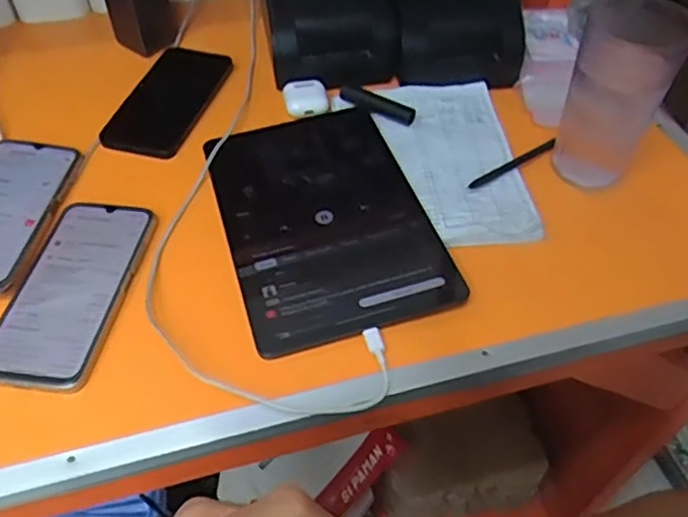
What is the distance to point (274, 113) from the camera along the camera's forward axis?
24.40 inches

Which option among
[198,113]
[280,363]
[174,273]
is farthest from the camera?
[198,113]

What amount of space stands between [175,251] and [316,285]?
124 mm

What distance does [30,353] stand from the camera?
0.45 m

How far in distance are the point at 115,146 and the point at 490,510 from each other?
808 mm

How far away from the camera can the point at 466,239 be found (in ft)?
1.72

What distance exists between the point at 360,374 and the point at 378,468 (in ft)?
1.77

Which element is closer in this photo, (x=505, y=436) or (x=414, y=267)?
(x=414, y=267)

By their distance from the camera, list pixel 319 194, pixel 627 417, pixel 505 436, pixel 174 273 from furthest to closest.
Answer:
pixel 505 436
pixel 627 417
pixel 319 194
pixel 174 273

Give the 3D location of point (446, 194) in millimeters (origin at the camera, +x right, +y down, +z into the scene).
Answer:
(90, -57, 553)

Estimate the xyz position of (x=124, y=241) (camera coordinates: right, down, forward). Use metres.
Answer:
(-0.179, -0.014, 0.512)

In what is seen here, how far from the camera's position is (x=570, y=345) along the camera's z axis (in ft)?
1.52

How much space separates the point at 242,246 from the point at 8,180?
8.77 inches

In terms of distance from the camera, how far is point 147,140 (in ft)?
2.01

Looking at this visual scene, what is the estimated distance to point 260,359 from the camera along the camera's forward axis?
1.484ft

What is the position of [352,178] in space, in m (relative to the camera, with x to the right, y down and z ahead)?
(0.008, -0.072, 0.566)

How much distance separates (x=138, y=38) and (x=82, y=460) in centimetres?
46.8

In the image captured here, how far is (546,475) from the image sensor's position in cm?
102.1

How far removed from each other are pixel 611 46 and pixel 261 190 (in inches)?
12.22

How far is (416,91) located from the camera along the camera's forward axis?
24.00 inches

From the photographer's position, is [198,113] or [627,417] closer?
[198,113]

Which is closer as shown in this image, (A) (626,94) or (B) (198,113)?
(A) (626,94)

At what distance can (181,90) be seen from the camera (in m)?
0.66
